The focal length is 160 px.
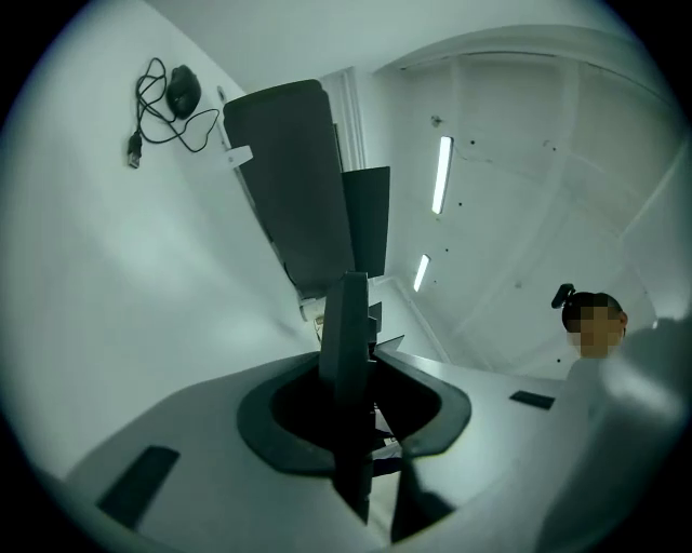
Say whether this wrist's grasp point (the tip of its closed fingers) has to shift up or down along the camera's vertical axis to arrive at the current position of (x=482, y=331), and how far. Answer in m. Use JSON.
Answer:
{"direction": "down", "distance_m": 1.220}

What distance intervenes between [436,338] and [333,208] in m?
4.42

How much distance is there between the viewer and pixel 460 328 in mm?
3482

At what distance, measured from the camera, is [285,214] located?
42.3cm

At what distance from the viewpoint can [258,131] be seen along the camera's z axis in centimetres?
26.4

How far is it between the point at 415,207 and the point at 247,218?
12.993 feet

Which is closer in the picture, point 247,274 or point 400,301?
point 247,274

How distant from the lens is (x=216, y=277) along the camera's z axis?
186 mm

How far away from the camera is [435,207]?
8.199ft

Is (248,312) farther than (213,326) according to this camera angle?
Yes

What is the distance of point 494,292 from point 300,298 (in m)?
3.45

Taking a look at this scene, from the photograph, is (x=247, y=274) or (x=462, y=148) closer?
(x=247, y=274)

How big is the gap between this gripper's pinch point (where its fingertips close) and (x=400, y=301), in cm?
482.8

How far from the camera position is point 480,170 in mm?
1942

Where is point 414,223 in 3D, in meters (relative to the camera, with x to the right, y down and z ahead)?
(1.633, -1.229, 3.796)

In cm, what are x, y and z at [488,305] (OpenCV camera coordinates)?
(276.6, 65.0, 263.4)

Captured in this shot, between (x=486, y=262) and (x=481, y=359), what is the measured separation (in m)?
2.34

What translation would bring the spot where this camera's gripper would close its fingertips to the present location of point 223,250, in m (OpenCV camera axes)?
(-0.202, -0.088, 0.106)

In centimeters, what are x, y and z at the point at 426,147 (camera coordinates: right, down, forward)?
(151.0, -243.4, 253.4)

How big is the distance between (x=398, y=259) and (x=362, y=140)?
11.000 feet

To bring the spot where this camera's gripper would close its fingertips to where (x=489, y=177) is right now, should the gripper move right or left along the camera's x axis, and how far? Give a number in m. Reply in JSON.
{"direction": "right", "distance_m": 2.202}

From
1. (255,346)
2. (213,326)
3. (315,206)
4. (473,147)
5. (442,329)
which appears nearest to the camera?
(213,326)

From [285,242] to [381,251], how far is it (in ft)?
1.61

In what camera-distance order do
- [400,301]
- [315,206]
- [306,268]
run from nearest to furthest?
[315,206] → [306,268] → [400,301]

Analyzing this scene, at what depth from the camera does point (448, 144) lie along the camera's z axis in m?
1.71

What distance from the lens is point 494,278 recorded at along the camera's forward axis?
2404 mm

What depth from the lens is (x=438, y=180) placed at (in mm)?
2175
